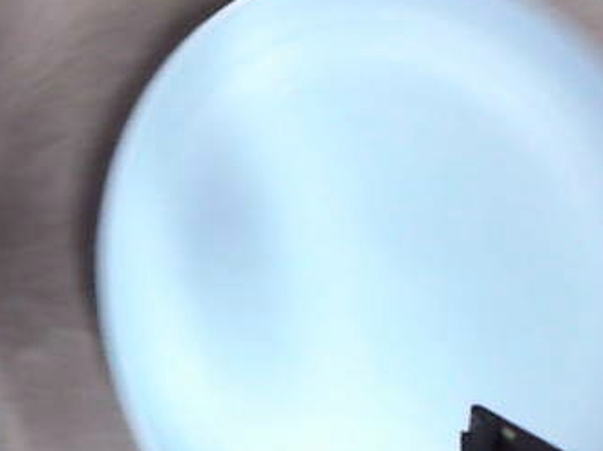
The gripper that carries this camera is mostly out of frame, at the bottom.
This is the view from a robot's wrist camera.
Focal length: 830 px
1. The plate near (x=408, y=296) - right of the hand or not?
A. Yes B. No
A.
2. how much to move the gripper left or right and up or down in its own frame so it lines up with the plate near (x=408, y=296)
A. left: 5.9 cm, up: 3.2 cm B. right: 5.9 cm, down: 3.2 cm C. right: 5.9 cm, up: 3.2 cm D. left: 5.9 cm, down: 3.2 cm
B.
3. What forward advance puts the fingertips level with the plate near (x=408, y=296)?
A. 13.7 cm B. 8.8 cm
A.
